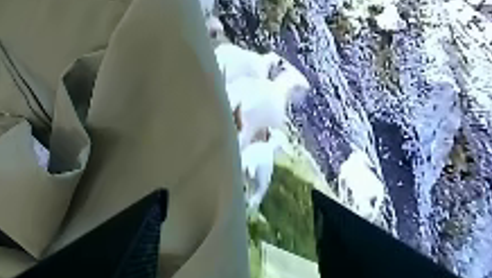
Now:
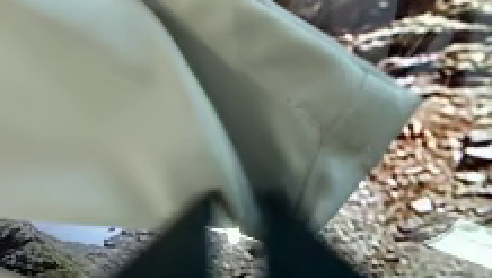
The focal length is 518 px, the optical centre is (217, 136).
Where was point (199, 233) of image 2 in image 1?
on the gripper
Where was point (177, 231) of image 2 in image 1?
on the gripper
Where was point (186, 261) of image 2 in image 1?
on the gripper
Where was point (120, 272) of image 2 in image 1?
on the gripper
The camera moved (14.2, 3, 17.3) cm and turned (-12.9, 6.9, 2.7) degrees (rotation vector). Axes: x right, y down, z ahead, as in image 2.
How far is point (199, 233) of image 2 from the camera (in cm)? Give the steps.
In image 1: it moves with the camera, so can't triangulate
Depth ≈ 13.1 cm
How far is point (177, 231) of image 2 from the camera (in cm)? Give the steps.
In image 1: it moves with the camera, so can't triangulate
Depth ≈ 13.1 cm
